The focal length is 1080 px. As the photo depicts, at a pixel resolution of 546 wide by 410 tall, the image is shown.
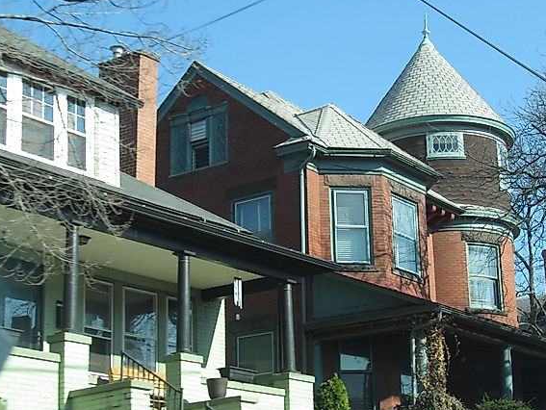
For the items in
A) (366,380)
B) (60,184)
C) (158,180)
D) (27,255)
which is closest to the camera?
(60,184)

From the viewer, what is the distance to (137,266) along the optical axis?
2011 centimetres

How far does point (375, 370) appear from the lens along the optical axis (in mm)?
24889

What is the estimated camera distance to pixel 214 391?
705 inches

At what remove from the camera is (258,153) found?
90.3 feet

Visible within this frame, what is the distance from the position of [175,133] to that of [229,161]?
243cm

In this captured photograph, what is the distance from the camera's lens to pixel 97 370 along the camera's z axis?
1952 centimetres

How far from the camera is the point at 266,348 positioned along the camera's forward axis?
25.4m

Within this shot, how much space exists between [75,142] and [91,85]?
5421mm

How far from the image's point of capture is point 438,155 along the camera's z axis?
103 ft

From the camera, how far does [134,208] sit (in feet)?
55.6

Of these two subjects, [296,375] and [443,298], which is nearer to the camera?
[296,375]

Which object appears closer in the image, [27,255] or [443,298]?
[27,255]

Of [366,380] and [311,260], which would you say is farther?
[366,380]

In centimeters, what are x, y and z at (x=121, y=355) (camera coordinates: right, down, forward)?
(-266, 265, 1906)

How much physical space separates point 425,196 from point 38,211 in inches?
638

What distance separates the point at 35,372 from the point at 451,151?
18.6 metres

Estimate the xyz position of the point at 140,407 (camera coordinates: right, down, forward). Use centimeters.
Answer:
(-186, 284, 1516)

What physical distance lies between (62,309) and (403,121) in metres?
15.6

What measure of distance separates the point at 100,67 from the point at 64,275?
5.30m

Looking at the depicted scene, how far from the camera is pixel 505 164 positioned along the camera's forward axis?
29.4 meters

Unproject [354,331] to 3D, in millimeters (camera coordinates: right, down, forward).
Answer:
(1813, 2805, 23910)

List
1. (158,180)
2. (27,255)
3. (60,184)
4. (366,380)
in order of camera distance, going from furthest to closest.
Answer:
(158,180), (366,380), (27,255), (60,184)
